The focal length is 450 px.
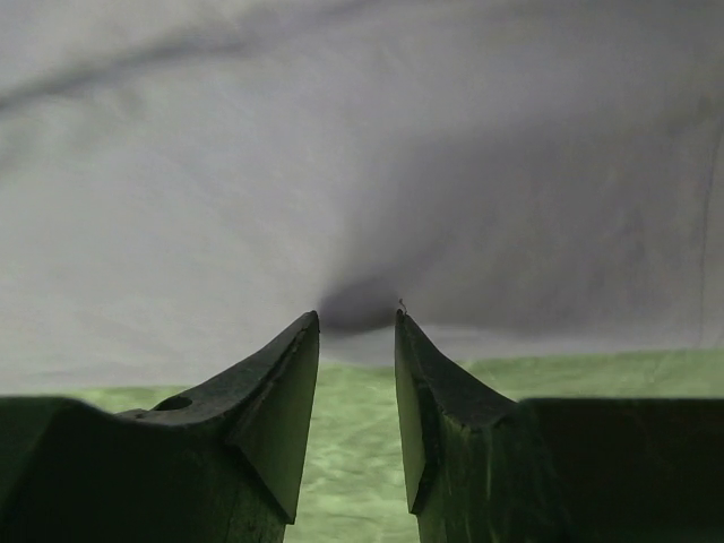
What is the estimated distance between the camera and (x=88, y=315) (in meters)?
0.181

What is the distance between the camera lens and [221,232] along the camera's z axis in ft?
0.520

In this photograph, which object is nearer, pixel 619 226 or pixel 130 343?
pixel 619 226

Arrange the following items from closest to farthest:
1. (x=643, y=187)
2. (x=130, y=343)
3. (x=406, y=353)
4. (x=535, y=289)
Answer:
(x=406, y=353)
(x=643, y=187)
(x=535, y=289)
(x=130, y=343)

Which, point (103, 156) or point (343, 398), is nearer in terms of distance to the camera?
point (103, 156)

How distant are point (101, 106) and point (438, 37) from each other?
10.8 centimetres

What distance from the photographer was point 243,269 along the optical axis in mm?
165

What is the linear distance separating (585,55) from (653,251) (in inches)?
2.67

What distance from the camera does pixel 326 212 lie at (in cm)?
15.1

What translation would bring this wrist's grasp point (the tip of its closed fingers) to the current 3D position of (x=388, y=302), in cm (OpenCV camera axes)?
(1.2, -0.6, 1.6)

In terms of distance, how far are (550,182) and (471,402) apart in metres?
0.088

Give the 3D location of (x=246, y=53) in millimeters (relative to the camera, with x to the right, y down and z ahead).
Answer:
(-37, -63, 130)

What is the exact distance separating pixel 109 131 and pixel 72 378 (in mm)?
121

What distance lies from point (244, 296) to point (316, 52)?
90mm

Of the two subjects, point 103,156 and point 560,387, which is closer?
point 103,156

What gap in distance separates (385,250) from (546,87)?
71mm

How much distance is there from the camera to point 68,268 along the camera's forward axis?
0.171m

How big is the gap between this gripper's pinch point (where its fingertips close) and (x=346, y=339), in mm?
29

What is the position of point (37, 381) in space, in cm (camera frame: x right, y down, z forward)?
(-15.4, 5.2, 20.3)

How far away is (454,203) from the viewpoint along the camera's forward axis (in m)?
0.145

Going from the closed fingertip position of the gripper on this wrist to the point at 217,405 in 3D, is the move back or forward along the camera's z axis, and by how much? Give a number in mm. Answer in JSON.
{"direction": "back", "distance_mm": 75}

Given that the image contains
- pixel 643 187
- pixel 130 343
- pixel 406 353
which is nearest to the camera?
pixel 406 353

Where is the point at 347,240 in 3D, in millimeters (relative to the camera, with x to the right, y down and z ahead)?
(-8, -10, 155)

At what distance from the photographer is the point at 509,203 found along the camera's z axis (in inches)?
5.63

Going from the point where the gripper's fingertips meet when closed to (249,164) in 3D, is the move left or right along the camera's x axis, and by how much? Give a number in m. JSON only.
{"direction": "left", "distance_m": 0.035}

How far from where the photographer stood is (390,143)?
138 mm

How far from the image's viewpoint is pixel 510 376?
177 millimetres
